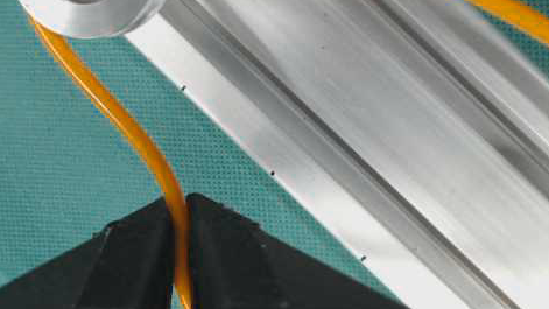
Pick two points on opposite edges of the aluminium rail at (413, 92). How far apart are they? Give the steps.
Real size ≈ 6.0 cm
Opposite edges: (304, 207), (484, 19)
Size in pixels = √((484 - 304)² + (207 - 19)²) = 260 px
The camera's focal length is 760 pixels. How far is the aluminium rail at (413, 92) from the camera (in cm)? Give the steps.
Distance from the camera = focal length · real size / size in pixels = 760 · 6.0 / 260 = 17.5 cm
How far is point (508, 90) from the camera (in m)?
0.18
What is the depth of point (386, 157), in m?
0.18
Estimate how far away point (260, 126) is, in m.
0.19
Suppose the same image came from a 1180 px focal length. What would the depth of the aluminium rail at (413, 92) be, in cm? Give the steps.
Distance from the camera = focal length · real size / size in pixels = 1180 · 6.0 / 260 = 27.2 cm
